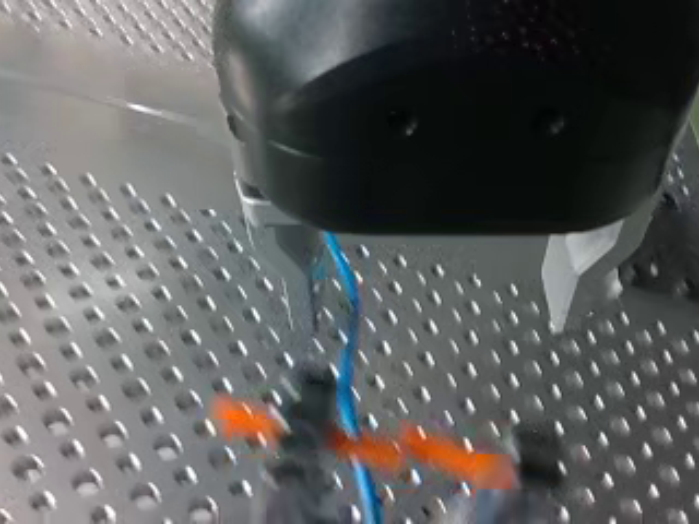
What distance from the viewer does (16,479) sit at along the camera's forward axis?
0.740ft

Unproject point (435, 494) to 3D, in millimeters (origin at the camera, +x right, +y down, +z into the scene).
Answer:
(32, 88, 246)

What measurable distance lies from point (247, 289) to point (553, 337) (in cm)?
14.8

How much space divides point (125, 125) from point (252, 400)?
192mm

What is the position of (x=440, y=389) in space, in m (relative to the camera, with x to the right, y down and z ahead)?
(0.039, 0.055, 0.282)

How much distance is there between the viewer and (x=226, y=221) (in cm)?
33.5

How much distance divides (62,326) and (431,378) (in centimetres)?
15.4

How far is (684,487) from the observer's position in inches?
10.53

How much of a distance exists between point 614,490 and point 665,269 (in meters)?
0.15

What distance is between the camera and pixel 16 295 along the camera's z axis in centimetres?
28.0

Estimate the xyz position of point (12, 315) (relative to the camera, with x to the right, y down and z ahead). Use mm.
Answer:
(-135, 22, 274)

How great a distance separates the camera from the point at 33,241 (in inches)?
11.93

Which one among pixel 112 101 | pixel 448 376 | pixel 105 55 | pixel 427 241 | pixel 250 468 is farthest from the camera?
pixel 105 55

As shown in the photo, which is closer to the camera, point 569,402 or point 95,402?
point 95,402

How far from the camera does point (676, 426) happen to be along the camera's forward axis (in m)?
0.29

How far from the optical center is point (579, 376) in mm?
302

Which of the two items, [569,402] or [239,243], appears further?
[239,243]

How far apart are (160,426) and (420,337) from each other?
11.8cm

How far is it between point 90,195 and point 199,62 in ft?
0.48

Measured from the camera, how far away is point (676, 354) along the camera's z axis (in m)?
0.32

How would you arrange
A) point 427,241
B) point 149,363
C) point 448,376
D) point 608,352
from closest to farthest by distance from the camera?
1. point 149,363
2. point 448,376
3. point 608,352
4. point 427,241

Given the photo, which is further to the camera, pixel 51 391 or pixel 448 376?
pixel 448 376

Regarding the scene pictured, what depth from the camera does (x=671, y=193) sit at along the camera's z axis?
43.2cm
